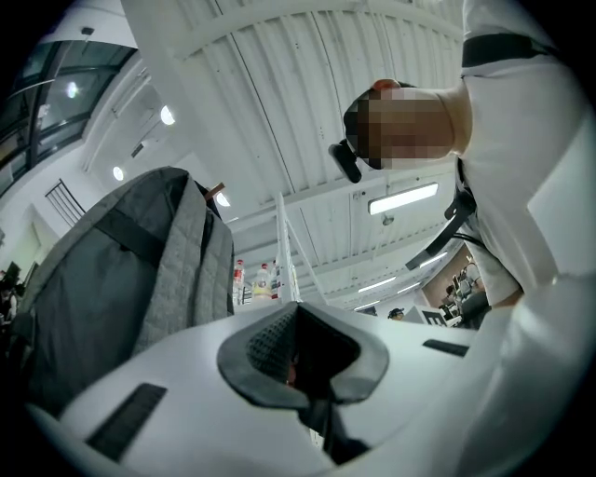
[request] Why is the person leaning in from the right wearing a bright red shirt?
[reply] The person's shirt is actually white, not red.
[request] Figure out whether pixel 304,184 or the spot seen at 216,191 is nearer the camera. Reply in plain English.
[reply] The spot seen at 216,191 is nearer.
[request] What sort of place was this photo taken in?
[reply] Indoors, in a large room like a workshop or office
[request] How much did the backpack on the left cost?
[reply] The photo can't tell us what the backpack cost.
